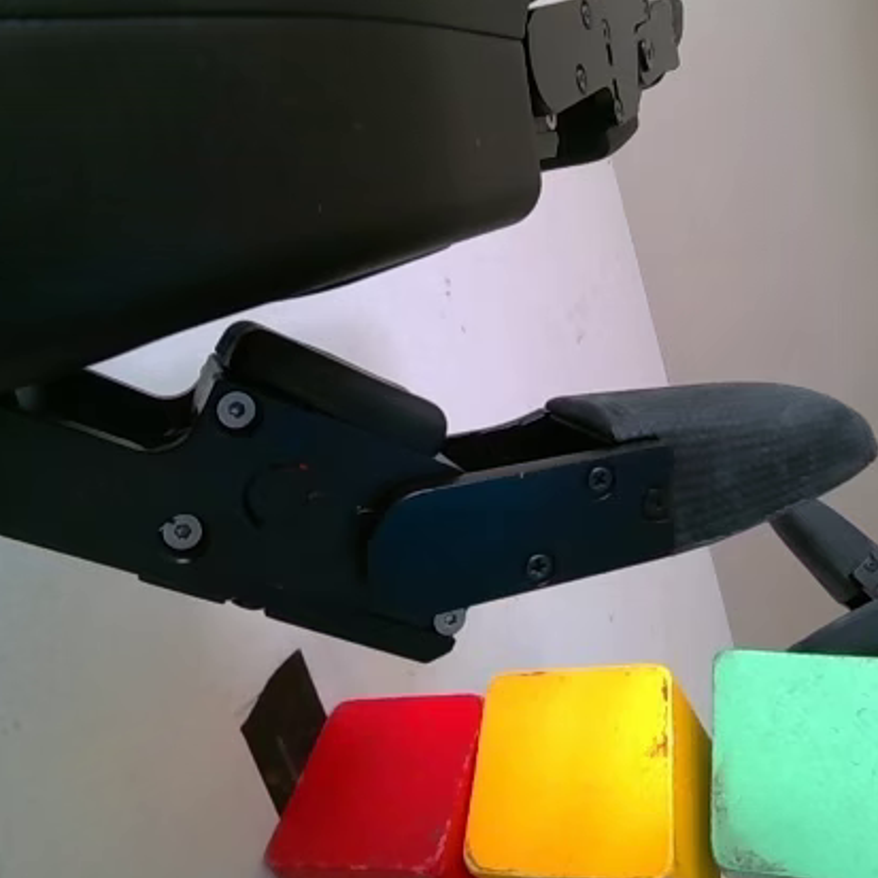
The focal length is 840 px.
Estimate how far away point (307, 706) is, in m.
0.203
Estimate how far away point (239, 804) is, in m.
0.181
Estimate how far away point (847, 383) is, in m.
0.448
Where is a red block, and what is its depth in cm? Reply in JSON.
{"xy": [368, 840], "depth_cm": 17.8}
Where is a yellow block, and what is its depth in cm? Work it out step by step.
Location: (589, 802)
Endpoints: (475, 789), (708, 789)
Size in pixels = 708 − 475 = 233 px
True size ≈ 5.1 cm
Distance = focal length × true size ÷ size in pixels = 840 × 5.1 ÷ 233 = 18.4 cm
